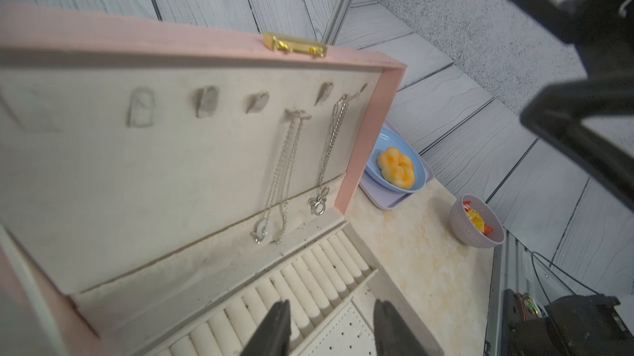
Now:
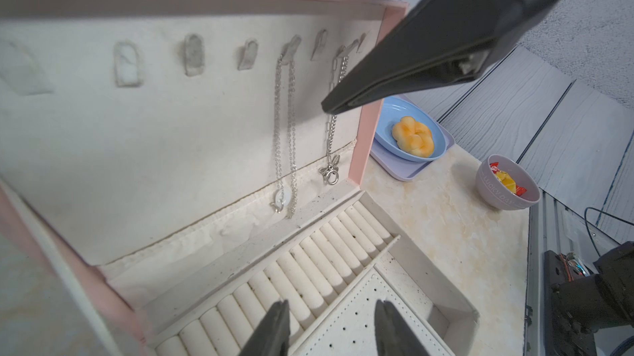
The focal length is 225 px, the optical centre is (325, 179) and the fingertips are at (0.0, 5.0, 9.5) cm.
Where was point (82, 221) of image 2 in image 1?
[63, 251]
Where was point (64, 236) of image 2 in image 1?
[43, 268]
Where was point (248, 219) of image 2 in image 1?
[233, 247]
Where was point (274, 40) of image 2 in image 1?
[284, 91]
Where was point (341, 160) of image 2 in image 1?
[330, 191]
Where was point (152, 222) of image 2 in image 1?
[136, 250]
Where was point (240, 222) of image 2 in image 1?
[225, 250]
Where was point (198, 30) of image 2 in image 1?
[215, 82]
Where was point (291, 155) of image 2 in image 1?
[284, 188]
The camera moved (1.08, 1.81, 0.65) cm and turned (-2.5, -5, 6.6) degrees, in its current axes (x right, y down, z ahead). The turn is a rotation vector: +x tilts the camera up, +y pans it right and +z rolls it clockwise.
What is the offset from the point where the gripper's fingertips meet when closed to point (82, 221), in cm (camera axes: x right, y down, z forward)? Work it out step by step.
Match in image 1: (63, 251)
Lens distortion: small
With the camera's turn undone = (63, 251) rotated by (2.5, 5, -6.6) degrees = (116, 260)
Disparity in y = 260 − 221 = 39 px
Pixels from centre = 260 − 179 = 81 px
Depth = (focal length × move down − pixels from centre × move ahead) ÷ disparity = (225 × 1.81 − 81 × 0.65) ÷ 39 = (407.25 − 52.65) ÷ 39 = 354.6 ÷ 39 = 9.1 cm
Right of the camera = (x − centre x) × depth ÷ focal length = (82 − 325) × 9.1 ÷ 225 = -9.8 cm
Down from the camera = (y − centre y) × depth ÷ focal length = (221 − 179) × 9.1 ÷ 225 = 1.7 cm
From the fingertips = (right, down, depth) − fingertips = (-9.8, 1.7, 9.1) − (0.0, 5.0, 9.5) = (-9.8, -3.3, -0.4) cm
Between the fingers? no
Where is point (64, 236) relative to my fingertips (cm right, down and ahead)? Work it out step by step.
Match in image 1: (43, 268)
Lens distortion: small
With the camera's turn undone = (43, 268) rotated by (2.5, 5, -6.6) degrees = (103, 276)
Disparity in y = 276 − 236 = 40 px
Pixels from centre = 276 − 179 = 97 px
Depth = (focal length × move down − pixels from centre × move ahead) ÷ disparity = (225 × 1.81 − 97 × 0.65) ÷ 40 = (407.25 − 63.05) ÷ 40 = 344.2 ÷ 40 = 8.6 cm
Right of the camera ≈ -10.0 cm
Down from the camera ≈ 2.0 cm
From the fingertips = (right, down, depth) − fingertips = (-10.0, 2.0, 8.6) − (0.0, 5.0, 9.5) = (-10.0, -3.0, -0.9) cm
Between the fingers? no
